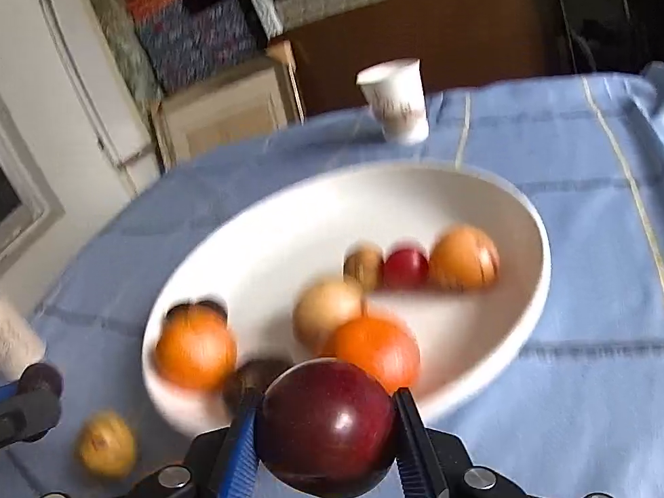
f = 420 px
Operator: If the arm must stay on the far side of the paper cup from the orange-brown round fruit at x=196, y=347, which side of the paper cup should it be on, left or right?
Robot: Right
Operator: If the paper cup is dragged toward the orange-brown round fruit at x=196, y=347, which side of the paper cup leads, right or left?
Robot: Left
